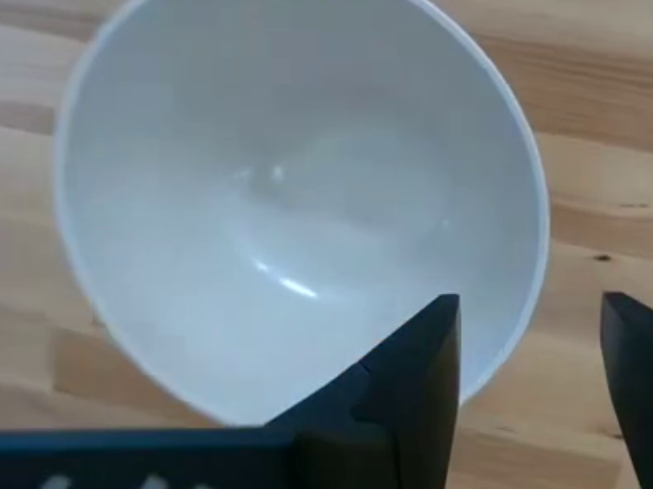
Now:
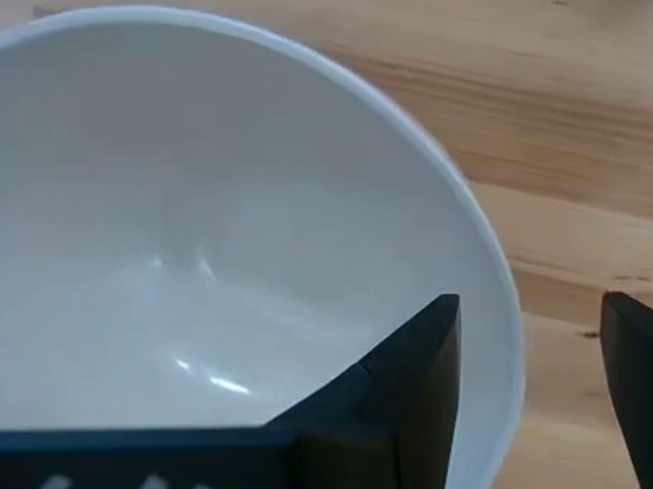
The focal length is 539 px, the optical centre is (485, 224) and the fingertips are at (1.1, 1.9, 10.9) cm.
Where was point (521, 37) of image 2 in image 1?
[539, 2]
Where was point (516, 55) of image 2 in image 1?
[535, 17]
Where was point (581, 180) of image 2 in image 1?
[589, 121]
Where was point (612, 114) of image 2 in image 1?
[614, 64]
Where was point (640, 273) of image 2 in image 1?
[641, 201]
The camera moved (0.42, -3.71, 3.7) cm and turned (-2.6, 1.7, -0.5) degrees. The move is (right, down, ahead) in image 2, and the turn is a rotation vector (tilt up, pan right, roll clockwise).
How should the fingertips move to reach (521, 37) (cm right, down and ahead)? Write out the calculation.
Same point in image 1: (539, 2)
Lens distortion: small
Without the rotation = (539, 2) rotated by (2.6, -1.7, 0.5) degrees = (526, -26)
Disparity in y = -26 − 37 = -63 px
Pixels from centre = -26 − 224 = -250 px
Depth = (focal length × move down − pixels from centre × move ahead) ÷ disparity = (539 × (-3.71) − (-250) × 3.7) ÷ (-63) = (-1999.69 − (-925)) ÷ (-63) = -1074.69 ÷ (-63) = 17.1 cm
Right of the camera = (x − centre x) × depth ÷ focal length = (521 − 485) × 17.1 ÷ 539 = 1.1 cm
Down from the camera = (y − centre y) × depth ÷ focal length = (37 − 224) × 17.1 ÷ 539 = -5.9 cm
Offset = (right, down, depth) − fingertips = (1.1, -5.9, 17.1) − (1.1, 1.9, 10.9) = (0.0, -7.8, 6.2) cm
Would closing now pinch that exact spot? no
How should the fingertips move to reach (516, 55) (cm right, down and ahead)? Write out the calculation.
Same point in image 1: (535, 17)
Lens distortion: small
Without the rotation = (535, 17) rotated by (2.6, -1.7, 0.5) degrees = (522, -11)
Disparity in y = -11 − 55 = -66 px
Pixels from centre = -11 − 224 = -235 px
Depth = (focal length × move down − pixels from centre × move ahead) ÷ disparity = (539 × (-3.71) − (-235) × 3.7) ÷ (-66) = (-1999.69 − (-869.5)) ÷ (-66) = -1130.19 ÷ (-66) = 17.1 cm
Right of the camera = (x − centre x) × depth ÷ focal length = (516 − 485) × 17.1 ÷ 539 = 1.0 cm
Down from the camera = (y − centre y) × depth ÷ focal length = (55 − 224) × 17.1 ÷ 539 = -5.4 cm
Offset = (right, down, depth) − fingertips = (1.0, -5.4, 17.1) − (1.1, 1.9, 10.9) = (-0.1, -7.3, 6.2) cm
Would closing now pinch that exact spot? no
